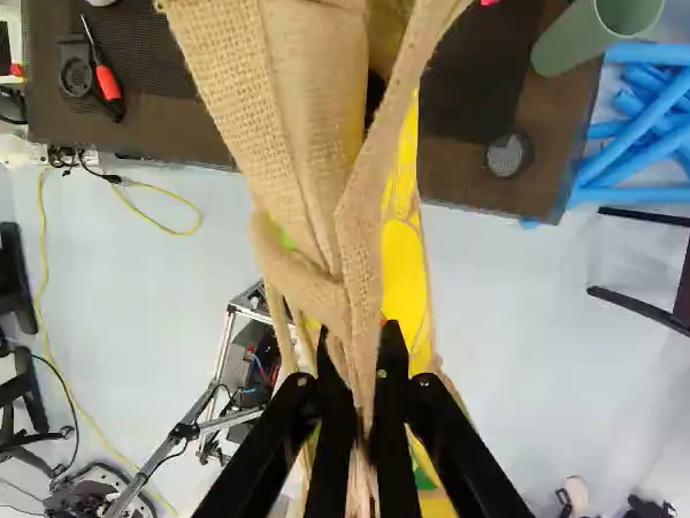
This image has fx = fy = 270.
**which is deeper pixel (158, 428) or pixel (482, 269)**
pixel (158, 428)

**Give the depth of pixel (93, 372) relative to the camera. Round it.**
146 centimeters

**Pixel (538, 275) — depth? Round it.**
111 centimeters

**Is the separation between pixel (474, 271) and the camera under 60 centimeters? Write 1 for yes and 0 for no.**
0

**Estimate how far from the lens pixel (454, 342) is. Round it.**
121 centimeters

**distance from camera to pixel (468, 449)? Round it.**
9 centimeters

